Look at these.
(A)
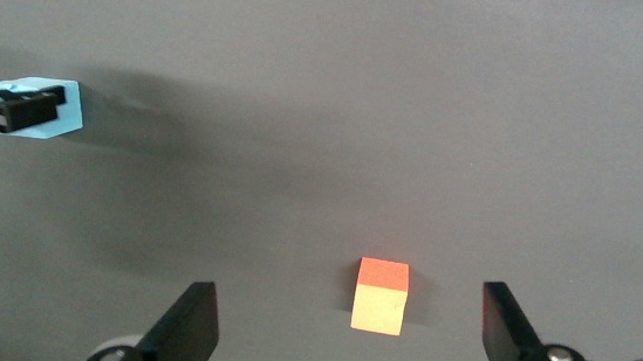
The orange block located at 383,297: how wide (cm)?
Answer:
roughly 6.3 centimetres
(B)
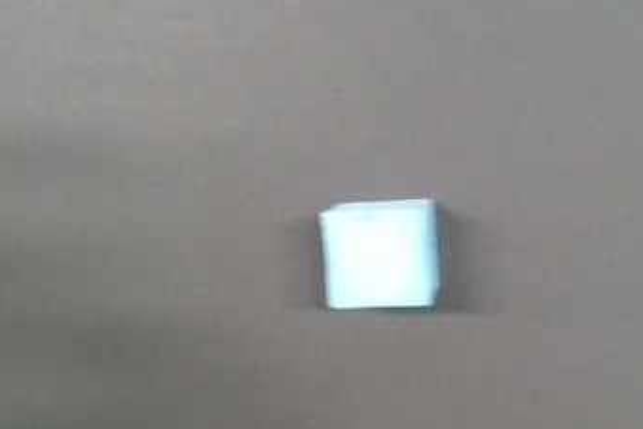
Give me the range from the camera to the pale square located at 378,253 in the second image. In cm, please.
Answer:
roughly 46.5 centimetres
